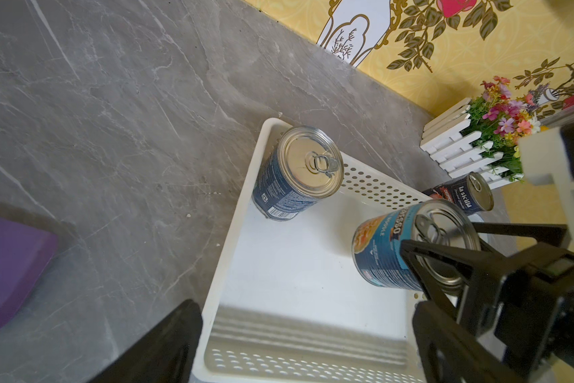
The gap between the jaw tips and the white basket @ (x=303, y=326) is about 0.241 m.
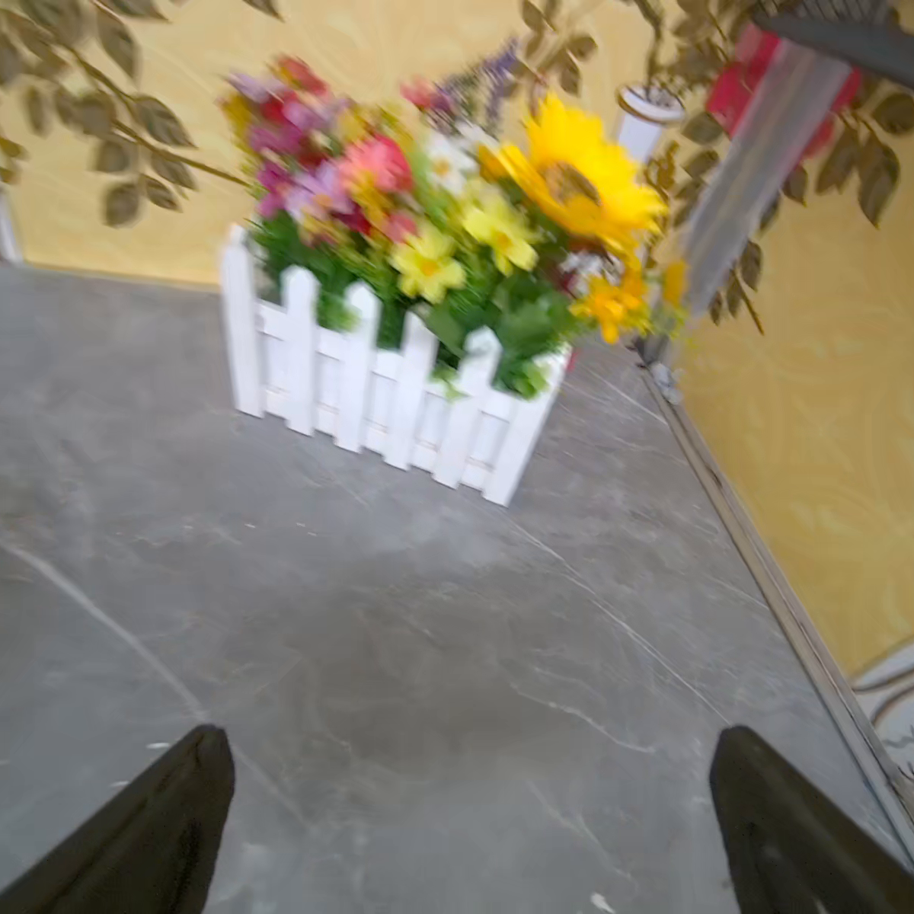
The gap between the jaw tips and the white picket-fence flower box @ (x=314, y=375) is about 0.277 m.
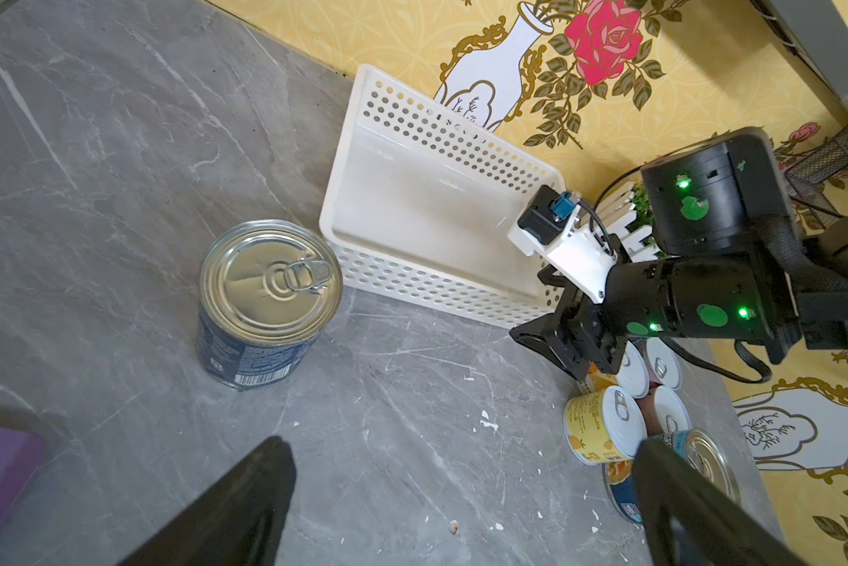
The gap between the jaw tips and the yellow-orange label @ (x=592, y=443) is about 0.398 m.
